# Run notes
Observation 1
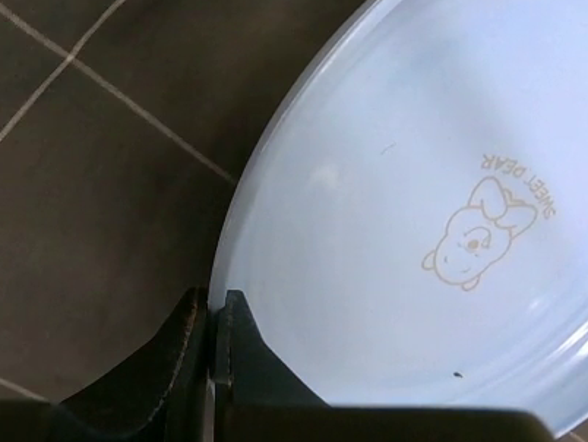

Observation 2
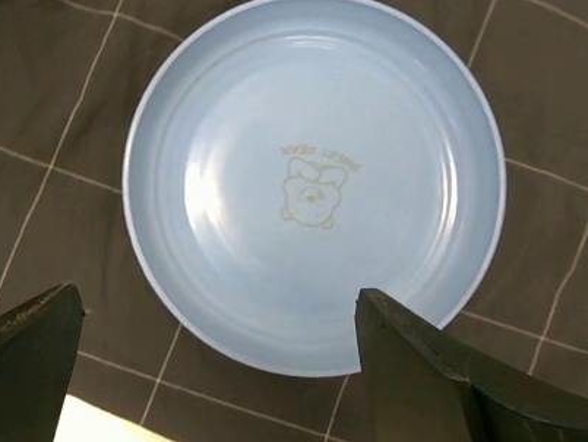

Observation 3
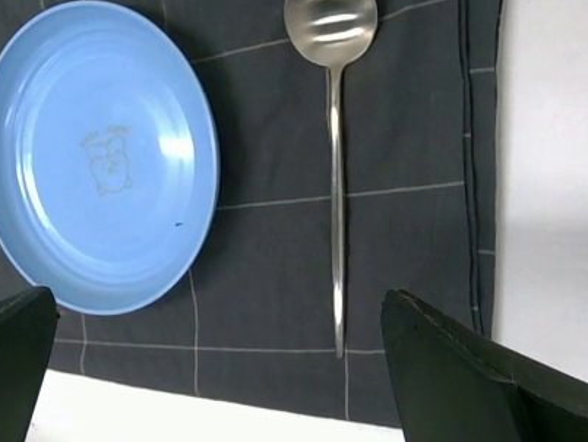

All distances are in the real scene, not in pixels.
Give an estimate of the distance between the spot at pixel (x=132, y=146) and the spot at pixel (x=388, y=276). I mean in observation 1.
Estimated: 9.2 cm.
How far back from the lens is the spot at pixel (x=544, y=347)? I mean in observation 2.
33.8 cm or so.
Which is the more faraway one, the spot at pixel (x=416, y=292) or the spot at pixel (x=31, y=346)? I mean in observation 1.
The spot at pixel (x=416, y=292), I'd say.
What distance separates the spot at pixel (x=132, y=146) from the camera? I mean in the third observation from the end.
Somewhere near 15.1 cm.
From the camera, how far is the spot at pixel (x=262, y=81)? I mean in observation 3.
It's 32.8 cm away.
